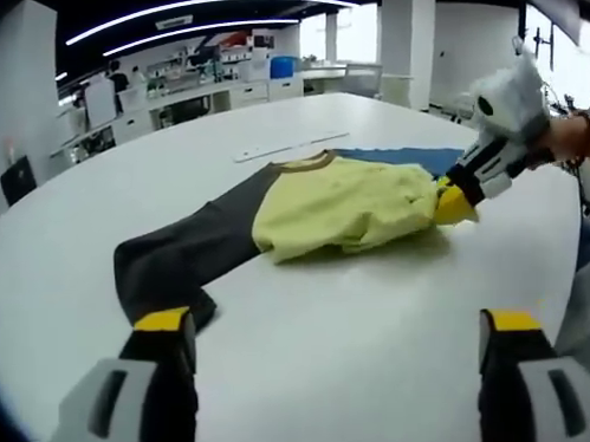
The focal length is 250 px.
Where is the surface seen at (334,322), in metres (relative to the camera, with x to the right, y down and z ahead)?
(0.032, 0.089, 0.204)

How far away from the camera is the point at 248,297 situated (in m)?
0.235

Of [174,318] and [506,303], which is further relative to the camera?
[506,303]

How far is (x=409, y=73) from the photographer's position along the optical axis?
11.221 ft

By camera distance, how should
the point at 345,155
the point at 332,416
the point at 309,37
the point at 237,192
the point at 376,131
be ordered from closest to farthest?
the point at 332,416
the point at 237,192
the point at 345,155
the point at 376,131
the point at 309,37

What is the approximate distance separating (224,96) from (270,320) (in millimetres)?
2567

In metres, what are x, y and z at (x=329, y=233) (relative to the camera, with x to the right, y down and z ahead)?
(0.037, 0.013, 0.266)

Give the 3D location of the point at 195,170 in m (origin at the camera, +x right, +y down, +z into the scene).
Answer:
(-0.212, -0.101, 0.489)

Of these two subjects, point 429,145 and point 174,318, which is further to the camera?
point 429,145

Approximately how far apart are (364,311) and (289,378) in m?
0.090

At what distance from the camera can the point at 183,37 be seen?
4.822 meters

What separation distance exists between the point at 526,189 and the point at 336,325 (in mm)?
468

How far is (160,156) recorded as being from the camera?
600 millimetres

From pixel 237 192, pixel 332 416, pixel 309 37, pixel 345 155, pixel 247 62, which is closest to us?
pixel 332 416

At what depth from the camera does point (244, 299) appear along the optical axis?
0.761ft

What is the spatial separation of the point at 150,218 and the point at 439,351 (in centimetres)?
42.3

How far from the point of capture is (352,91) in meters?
2.505

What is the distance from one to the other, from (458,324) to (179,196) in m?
0.442

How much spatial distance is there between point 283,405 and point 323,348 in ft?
0.197

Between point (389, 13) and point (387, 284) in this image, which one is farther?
point (389, 13)

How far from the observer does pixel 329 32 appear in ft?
17.301

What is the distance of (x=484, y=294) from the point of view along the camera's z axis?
19.2cm

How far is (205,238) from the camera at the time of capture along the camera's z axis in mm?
303
